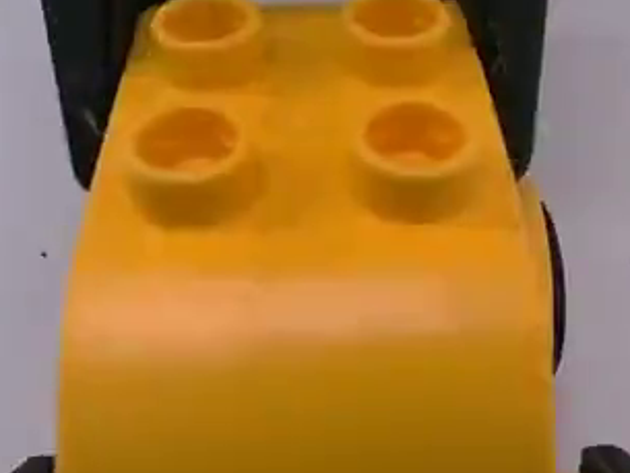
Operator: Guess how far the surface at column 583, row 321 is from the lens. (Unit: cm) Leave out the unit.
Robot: 12.9
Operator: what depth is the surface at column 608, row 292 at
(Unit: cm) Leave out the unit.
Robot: 13.3
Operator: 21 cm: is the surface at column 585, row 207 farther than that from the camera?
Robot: No.
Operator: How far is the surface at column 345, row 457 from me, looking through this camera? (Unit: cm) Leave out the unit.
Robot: 5.4
